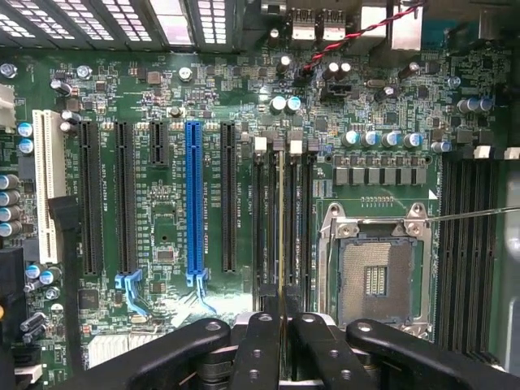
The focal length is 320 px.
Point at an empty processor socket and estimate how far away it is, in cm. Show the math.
Position in the image: (374, 275)
Opposite edges: (340, 283), (411, 283)
Apparent size = 411 - 340 = 71 px
Real size ≈ 4.8 cm
Depth = focal length * real size / apparent size = 320 * 4.8 / 71 = 21.6 cm
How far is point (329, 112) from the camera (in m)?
0.200
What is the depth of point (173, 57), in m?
0.190
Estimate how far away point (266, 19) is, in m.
0.178
